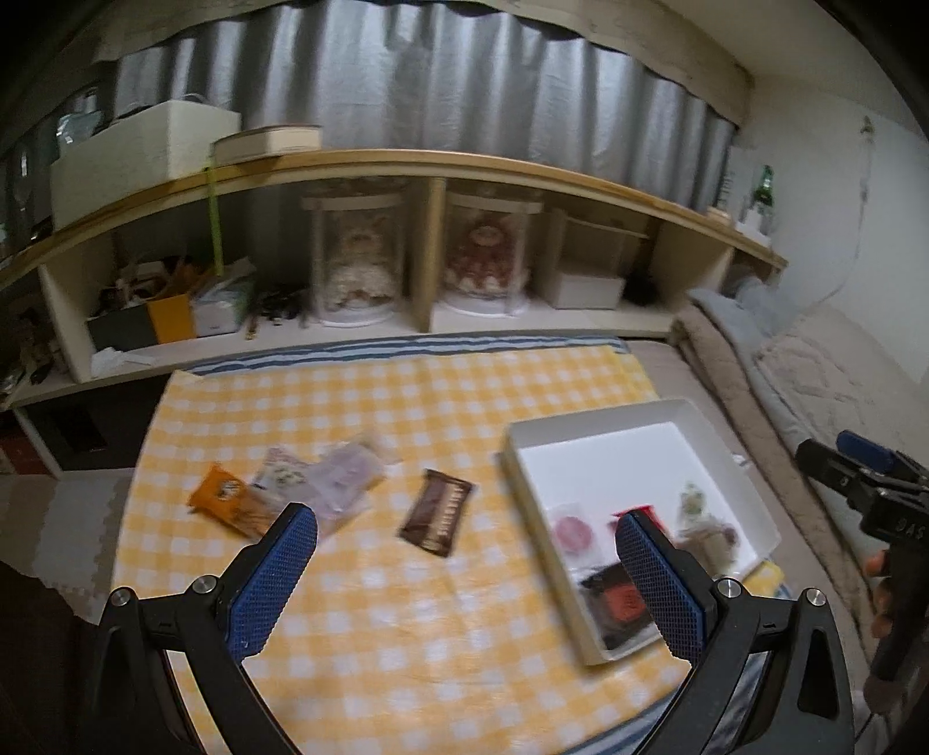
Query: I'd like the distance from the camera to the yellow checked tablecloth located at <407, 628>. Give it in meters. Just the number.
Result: 0.27
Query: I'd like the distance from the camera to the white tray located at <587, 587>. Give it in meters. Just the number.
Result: 0.30
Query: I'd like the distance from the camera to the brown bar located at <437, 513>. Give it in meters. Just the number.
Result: 0.35
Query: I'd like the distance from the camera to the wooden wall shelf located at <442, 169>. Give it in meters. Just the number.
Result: 0.40
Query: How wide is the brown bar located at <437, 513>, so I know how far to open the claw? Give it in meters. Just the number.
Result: 0.05
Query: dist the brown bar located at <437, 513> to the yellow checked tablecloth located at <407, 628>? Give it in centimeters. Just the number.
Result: 12
